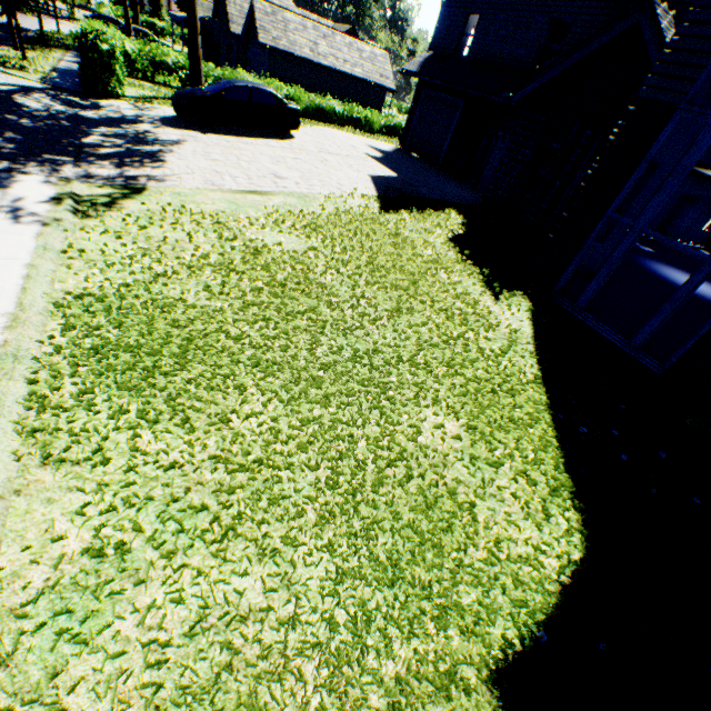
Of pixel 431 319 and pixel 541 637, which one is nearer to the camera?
pixel 541 637

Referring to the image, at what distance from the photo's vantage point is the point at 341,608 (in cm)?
300

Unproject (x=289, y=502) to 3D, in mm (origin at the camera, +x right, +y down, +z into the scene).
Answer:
(-665, 1482, 3578)

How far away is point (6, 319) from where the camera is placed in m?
4.35

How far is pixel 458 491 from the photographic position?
4.07 m

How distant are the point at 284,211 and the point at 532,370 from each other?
693 cm

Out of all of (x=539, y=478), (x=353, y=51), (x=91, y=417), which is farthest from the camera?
(x=353, y=51)

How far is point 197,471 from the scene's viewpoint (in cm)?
363

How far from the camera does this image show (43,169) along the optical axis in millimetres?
7992

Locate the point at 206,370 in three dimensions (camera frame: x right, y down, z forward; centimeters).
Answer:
(-198, 20, 470)

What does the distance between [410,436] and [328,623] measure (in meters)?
2.16

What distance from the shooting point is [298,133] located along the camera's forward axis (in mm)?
16234

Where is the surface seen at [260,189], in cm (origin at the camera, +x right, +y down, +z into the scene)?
(-263, -459, 983)

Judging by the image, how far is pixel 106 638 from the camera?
8.30ft

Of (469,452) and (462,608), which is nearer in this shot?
(462,608)

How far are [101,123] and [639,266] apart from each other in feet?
63.5

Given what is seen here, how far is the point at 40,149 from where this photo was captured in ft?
28.8

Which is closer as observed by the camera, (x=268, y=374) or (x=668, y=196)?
(x=268, y=374)

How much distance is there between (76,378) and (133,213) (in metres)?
4.96

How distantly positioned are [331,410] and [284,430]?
0.65 meters

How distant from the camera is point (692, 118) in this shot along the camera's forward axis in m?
5.57

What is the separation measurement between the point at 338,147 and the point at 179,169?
821cm

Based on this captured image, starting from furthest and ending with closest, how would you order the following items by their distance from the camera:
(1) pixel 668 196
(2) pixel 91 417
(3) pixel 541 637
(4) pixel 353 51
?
(4) pixel 353 51, (1) pixel 668 196, (2) pixel 91 417, (3) pixel 541 637
